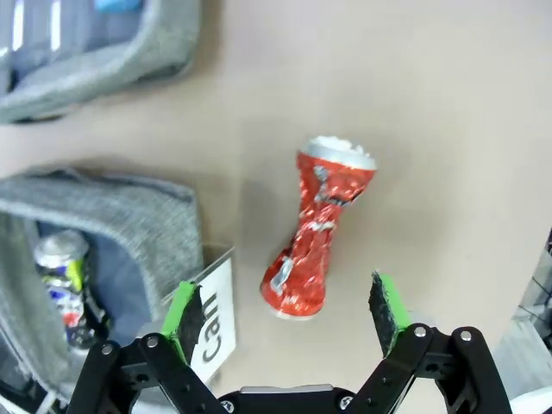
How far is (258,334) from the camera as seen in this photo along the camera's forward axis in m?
0.300

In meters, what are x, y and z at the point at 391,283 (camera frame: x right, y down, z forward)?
(0.050, 0.030, 0.129)

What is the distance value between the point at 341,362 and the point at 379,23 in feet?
1.032

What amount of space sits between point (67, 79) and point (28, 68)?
6.72 inches

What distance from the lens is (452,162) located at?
0.211 m

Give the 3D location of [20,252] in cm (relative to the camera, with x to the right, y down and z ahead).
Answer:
(-28.4, 4.2, 26.4)

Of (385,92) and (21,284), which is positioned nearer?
(385,92)

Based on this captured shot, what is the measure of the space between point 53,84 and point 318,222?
17.1cm

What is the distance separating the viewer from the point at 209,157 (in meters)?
0.232

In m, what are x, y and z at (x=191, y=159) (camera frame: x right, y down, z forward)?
(-0.065, -0.041, 0.234)

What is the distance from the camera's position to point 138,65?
0.429ft

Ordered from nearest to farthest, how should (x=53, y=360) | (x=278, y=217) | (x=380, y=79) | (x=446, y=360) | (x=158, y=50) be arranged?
(x=446, y=360) → (x=158, y=50) → (x=380, y=79) → (x=278, y=217) → (x=53, y=360)

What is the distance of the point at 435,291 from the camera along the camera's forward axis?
257 mm

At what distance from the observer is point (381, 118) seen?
0.676 ft

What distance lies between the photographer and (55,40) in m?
0.196

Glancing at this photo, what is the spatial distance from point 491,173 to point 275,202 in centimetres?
17.6

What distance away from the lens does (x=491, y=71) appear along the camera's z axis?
17.8cm

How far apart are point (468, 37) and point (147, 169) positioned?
269 millimetres

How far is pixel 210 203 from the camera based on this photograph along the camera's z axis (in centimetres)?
24.7

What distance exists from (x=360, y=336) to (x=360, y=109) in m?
0.212

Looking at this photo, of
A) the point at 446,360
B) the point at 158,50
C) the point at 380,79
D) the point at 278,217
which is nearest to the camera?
the point at 446,360

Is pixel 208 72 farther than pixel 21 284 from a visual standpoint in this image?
No

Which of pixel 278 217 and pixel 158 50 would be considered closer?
pixel 158 50
